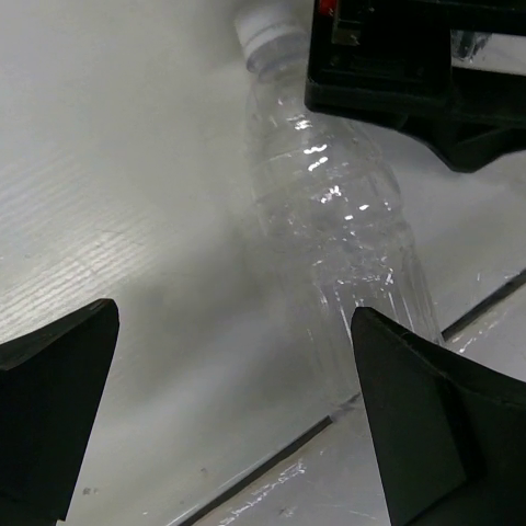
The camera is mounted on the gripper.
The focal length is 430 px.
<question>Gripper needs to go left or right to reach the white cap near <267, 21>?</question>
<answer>The white cap near <267, 21>? right.</answer>
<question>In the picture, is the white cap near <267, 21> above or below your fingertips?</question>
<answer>In the picture, the white cap near <267, 21> is above the fingertips.</answer>
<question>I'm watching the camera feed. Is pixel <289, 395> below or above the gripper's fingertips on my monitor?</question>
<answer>Pixel <289, 395> appears below the gripper's fingertips in the photo.</answer>
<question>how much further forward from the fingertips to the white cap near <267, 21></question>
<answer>Something like 12.9 cm.</answer>
